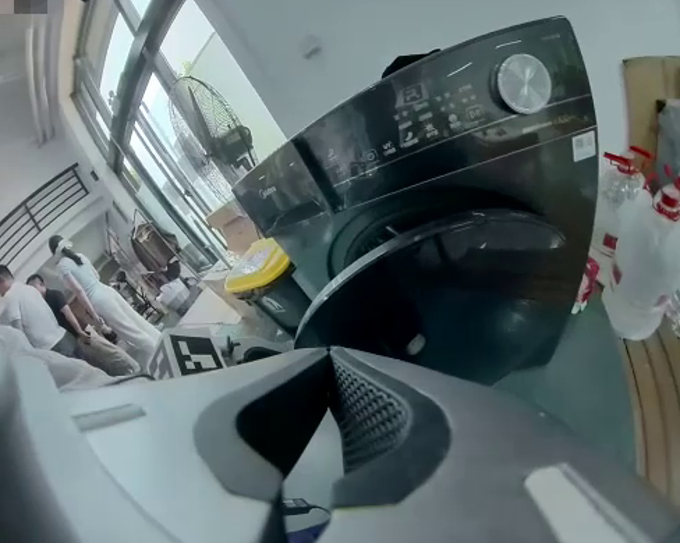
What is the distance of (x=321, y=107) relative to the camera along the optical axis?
857 millimetres

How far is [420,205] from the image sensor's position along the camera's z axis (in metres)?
0.289

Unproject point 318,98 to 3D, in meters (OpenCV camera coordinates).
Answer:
(-0.101, -0.844, 0.825)

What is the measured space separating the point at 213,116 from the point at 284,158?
82.7cm

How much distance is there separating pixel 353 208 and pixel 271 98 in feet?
3.455

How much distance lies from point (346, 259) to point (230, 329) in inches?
66.58

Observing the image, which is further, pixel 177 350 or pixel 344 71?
pixel 344 71

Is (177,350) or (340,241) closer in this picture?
(177,350)

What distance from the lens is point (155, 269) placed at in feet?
9.337

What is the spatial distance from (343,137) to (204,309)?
274.2cm

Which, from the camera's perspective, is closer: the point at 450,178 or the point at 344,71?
the point at 450,178

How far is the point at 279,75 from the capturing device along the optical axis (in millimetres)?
772

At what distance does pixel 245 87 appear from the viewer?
109.6 cm

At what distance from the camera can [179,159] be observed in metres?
1.797

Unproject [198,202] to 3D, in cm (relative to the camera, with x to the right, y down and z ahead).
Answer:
(-172.0, -80.8, 216.4)

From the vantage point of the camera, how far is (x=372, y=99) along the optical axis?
203 millimetres

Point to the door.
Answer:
(445, 290)

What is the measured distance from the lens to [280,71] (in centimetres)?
75.5
